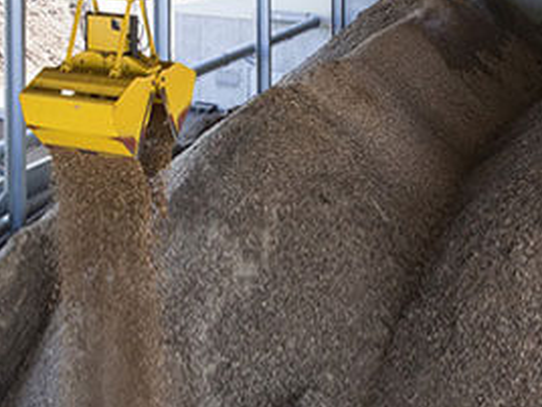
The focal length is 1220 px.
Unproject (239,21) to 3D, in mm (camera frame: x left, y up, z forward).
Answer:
(534, 3087, 20783)

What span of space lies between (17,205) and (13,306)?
2520 millimetres

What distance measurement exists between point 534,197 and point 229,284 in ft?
8.55

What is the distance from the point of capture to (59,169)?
25.2 feet

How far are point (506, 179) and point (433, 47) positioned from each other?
5.38 m

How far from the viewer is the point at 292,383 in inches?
353

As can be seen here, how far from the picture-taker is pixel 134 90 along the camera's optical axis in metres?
6.38

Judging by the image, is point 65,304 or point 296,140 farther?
point 296,140

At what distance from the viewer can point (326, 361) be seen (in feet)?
30.0

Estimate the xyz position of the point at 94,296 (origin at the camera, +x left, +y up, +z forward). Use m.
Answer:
(1.16, -0.61, 7.93)

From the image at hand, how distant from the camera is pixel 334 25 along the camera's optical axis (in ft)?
75.2

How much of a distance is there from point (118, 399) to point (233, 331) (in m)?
1.45

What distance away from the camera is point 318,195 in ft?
34.5

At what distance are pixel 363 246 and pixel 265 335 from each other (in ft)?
4.72

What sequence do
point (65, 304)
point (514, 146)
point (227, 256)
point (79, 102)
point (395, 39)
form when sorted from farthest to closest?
point (395, 39) > point (514, 146) > point (227, 256) > point (65, 304) > point (79, 102)

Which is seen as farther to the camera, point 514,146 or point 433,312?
point 514,146

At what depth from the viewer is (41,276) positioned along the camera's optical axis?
1083 cm

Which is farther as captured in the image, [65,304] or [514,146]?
[514,146]

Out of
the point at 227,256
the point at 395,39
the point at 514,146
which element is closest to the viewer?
the point at 227,256

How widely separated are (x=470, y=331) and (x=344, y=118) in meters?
3.52

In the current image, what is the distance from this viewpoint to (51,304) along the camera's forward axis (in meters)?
10.8

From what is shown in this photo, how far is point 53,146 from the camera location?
23.3 feet

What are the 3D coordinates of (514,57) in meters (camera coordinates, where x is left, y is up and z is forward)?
(-3.54, 2.11, 17.84)
